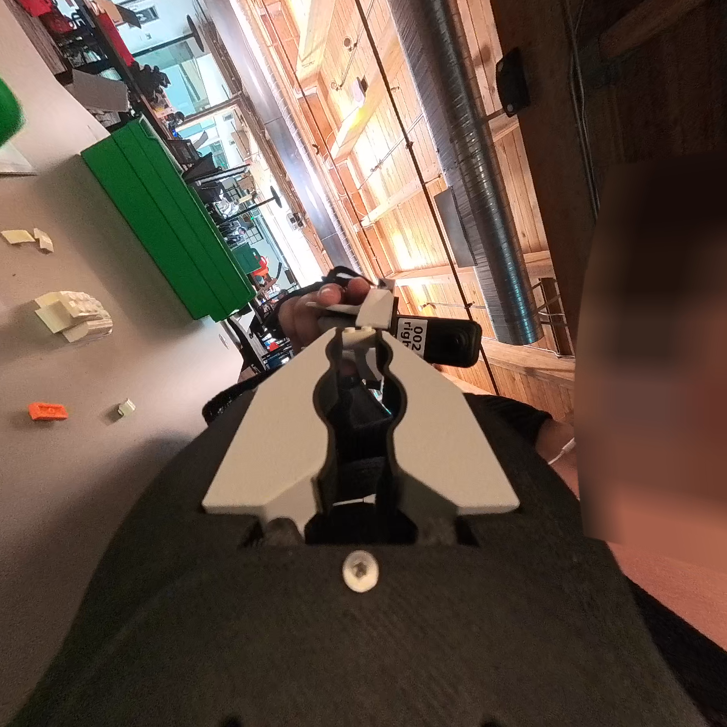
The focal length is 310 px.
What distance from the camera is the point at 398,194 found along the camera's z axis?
4.253 meters

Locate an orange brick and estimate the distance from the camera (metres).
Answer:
(47, 411), 0.156 metres

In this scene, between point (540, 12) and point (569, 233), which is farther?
point (569, 233)

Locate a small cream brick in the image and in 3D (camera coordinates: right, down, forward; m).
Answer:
(127, 407), at (-0.165, 0.030, 0.213)

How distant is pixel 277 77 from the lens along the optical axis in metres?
4.998

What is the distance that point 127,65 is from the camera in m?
3.181

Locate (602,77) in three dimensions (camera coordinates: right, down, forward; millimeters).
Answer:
(1438, -1725, 1837)

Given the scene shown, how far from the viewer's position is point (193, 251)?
0.481 metres

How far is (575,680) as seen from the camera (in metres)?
0.040

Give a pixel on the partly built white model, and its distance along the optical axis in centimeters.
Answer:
(74,314), 18.4 centimeters

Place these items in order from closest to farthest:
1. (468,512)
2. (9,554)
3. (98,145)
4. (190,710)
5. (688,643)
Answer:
1. (190,710)
2. (468,512)
3. (9,554)
4. (688,643)
5. (98,145)

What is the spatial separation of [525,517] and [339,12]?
235.28 inches

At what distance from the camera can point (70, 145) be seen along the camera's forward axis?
0.414m

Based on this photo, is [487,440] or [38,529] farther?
[38,529]

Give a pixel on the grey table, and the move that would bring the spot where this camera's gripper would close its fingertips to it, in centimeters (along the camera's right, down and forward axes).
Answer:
(118, 373), offset (-19.0, 2.3, 8.4)

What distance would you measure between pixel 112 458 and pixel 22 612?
0.289ft

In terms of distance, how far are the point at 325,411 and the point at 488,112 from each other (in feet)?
12.422

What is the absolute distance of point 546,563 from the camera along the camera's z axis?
55 millimetres

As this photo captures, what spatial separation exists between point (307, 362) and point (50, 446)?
14.8 centimetres

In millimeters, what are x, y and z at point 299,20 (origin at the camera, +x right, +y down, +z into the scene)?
(-1012, -5408, 4811)

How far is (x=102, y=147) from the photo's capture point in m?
0.426
